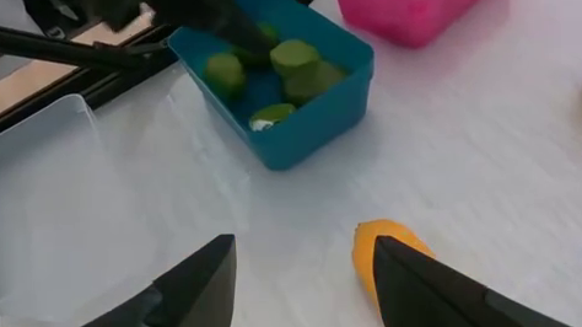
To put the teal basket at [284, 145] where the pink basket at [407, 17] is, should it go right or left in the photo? right
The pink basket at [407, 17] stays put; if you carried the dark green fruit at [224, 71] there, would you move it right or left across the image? right
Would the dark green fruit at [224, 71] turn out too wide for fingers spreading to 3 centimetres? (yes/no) yes
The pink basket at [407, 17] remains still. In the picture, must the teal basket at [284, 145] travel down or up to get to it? up
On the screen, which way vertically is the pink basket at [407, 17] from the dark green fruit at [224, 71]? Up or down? up
